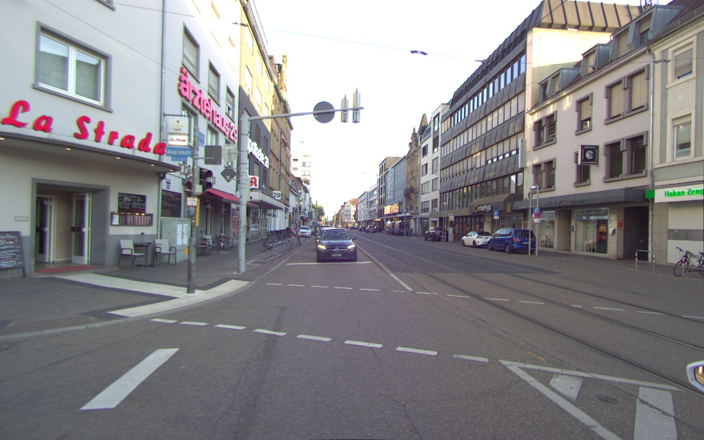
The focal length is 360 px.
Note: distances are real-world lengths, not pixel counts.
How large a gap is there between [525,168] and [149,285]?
30136mm

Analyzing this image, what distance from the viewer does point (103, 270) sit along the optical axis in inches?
416

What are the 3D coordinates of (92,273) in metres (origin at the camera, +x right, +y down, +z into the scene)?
(-7.25, 1.35, 10.00)

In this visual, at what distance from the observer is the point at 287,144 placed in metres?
55.7

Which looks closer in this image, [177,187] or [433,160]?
[177,187]

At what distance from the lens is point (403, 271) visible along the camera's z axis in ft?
40.5

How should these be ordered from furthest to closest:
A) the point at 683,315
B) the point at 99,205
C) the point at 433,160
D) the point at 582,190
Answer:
the point at 433,160
the point at 582,190
the point at 99,205
the point at 683,315

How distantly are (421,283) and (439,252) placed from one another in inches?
473

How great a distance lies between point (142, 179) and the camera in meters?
12.4

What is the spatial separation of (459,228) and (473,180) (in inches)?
275

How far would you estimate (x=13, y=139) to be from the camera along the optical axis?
25.8 feet

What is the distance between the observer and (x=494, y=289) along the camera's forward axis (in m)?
9.15

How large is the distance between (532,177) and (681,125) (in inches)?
485

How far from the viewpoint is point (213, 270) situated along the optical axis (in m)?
11.8

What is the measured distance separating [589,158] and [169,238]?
23930 millimetres

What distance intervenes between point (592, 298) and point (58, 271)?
1340 cm

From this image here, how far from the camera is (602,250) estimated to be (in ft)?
71.3

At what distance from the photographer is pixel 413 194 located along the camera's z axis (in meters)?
69.6

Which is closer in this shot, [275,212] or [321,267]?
[321,267]

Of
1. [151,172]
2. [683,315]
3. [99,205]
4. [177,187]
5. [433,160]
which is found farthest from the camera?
[433,160]

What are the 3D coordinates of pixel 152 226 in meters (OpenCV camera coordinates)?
(-7.26, 0.11, 12.98)

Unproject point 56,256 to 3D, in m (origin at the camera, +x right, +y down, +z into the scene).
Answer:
(-9.82, 1.08, 11.89)

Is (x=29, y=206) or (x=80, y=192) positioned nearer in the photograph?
(x=29, y=206)
